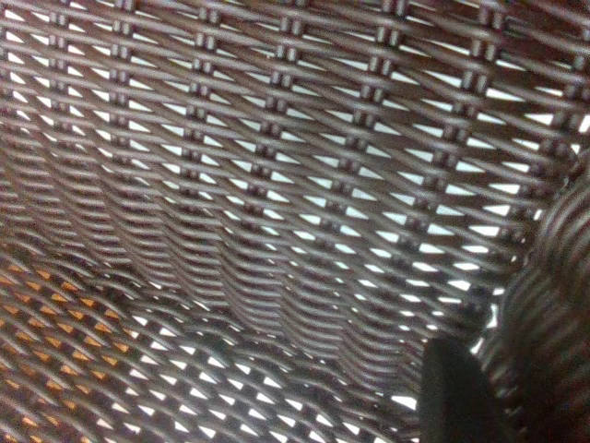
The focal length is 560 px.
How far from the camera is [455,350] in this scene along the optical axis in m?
0.115

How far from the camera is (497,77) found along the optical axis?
13.7cm

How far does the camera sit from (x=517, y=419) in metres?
0.132

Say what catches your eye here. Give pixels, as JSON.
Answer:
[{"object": "dark weave", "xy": [277, 185]}]

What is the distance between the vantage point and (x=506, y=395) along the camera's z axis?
138 mm

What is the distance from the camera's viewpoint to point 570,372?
0.119 meters
